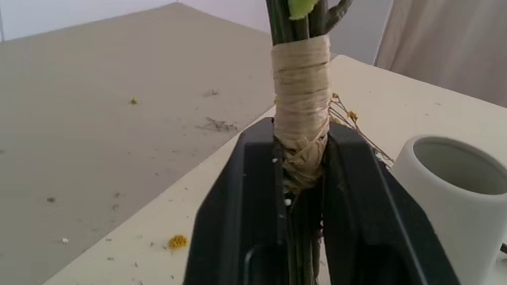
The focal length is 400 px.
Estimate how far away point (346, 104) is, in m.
0.571
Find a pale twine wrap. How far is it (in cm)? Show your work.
Location: (299, 61)
Edges: (276, 115), (328, 113)
Size in the image = √((328 - 276)² + (115 - 113)²) = 52 px
Physical size ≈ 1.0 cm
Distance from the camera = focal length · physical size / size in the image = 400 · 1.0 / 52 = 7.7 cm
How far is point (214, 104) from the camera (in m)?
0.503
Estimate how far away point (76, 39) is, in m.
0.626
